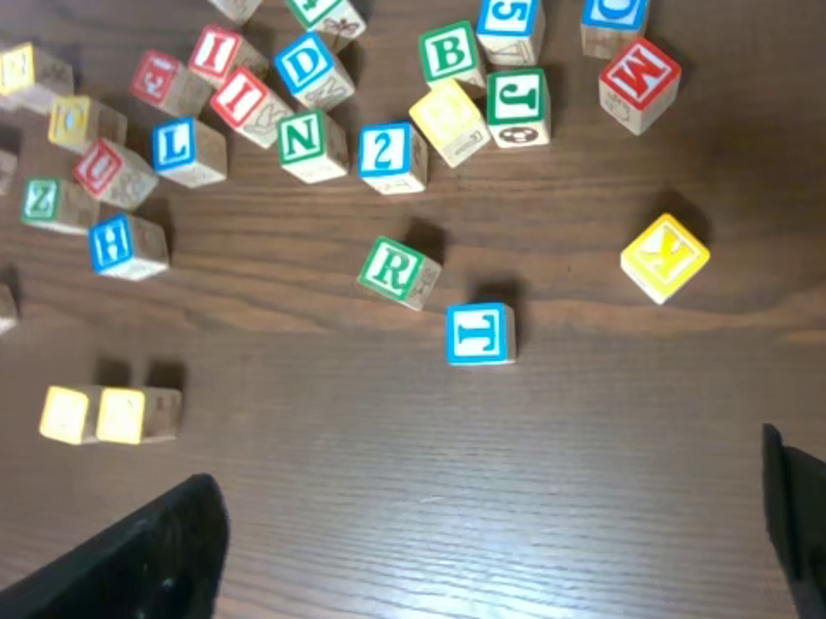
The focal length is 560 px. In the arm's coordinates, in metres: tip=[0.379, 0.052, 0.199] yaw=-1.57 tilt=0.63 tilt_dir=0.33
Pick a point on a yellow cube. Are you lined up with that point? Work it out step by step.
Yellow cube: at (69, 411)
Going straight down, the gripper lands at: (572, 437)
Offset right in the image ≈ -0.300 m
Offset up in the image ≈ 0.009 m
Image right, in the arm's axes = (cos(yaw), sin(yaw)) = (cos(-1.57), sin(-1.57)) = (0.001, -1.000)
Image up, in the arm's axes = (-sin(yaw), cos(yaw)) = (1.000, 0.001)
Move = offset right × image right + offset up × image up = -0.300 × (0.001, -1.000) + 0.009 × (1.000, 0.001) = (0.009, 0.300) m
Goal = tip + move = (0.379, 0.052) + (0.009, 0.300) = (0.388, 0.352) m
Length of the move = √(0.009² + 0.300²) = 0.300 m
Lined up (within 0.02 m)? 0.300 ≥ 0.02, so no
